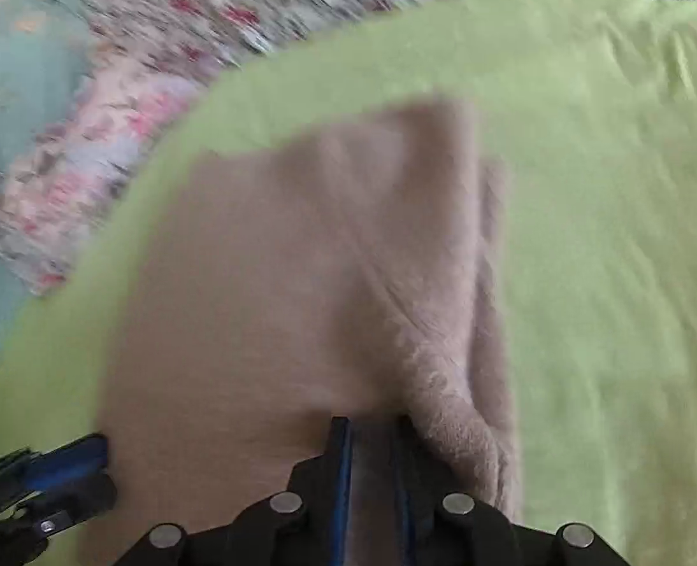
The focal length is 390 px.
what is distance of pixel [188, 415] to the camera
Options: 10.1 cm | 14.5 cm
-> 14.5 cm
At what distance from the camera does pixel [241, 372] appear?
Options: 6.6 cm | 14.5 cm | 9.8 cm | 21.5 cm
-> 14.5 cm
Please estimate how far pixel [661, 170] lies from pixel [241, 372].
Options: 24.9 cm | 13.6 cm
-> 24.9 cm
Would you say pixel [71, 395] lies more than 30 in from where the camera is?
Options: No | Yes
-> No
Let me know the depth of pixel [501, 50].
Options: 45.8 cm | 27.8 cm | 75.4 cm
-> 27.8 cm
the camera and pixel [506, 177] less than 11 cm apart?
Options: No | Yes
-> No
